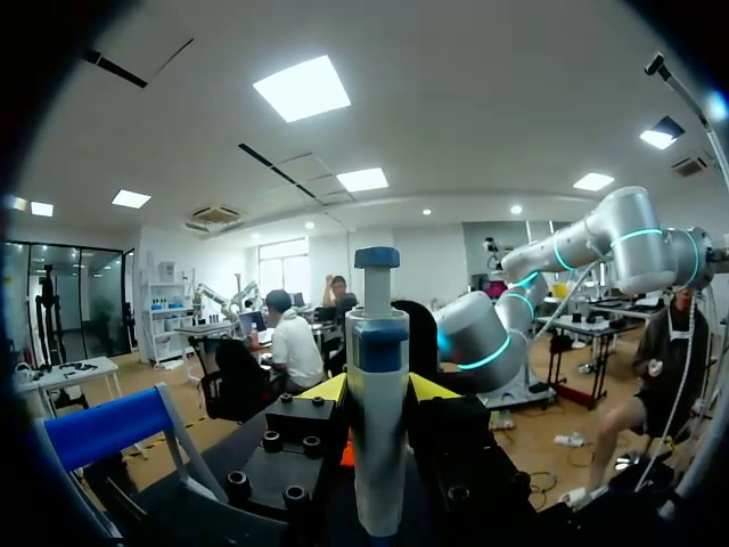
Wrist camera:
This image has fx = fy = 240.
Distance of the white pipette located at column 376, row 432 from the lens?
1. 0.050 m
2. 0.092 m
2
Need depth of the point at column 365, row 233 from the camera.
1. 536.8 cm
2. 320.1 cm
1
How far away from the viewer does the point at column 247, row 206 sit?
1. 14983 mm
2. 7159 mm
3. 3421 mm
3
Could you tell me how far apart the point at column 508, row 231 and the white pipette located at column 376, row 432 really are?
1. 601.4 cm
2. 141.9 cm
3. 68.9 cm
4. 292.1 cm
1
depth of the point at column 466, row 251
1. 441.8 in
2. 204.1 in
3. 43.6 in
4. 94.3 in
2
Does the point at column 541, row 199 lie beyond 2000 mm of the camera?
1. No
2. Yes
2
